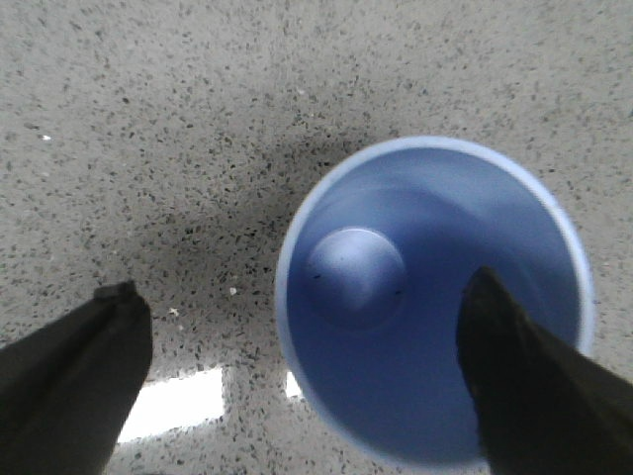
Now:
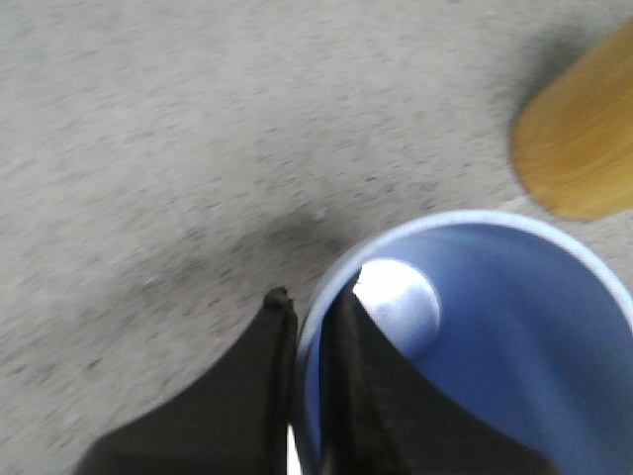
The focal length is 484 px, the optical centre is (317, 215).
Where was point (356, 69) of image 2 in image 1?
out of view
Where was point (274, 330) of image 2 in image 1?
on the gripper
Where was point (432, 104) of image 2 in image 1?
out of view
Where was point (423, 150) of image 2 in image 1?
out of view
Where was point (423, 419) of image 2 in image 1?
on the gripper
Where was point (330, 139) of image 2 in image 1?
out of view
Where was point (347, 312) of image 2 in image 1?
on the gripper
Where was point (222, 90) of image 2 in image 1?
out of view
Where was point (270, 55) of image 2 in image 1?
out of view
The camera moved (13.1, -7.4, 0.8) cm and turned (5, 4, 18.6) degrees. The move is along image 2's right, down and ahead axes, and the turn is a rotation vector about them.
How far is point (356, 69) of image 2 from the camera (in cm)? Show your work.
Same point in image 1: out of view, so can't triangulate
Depth: about 28.1 cm
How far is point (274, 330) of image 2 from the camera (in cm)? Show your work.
Same point in image 1: it moves with the camera, so can't triangulate
Depth: about 9.9 cm
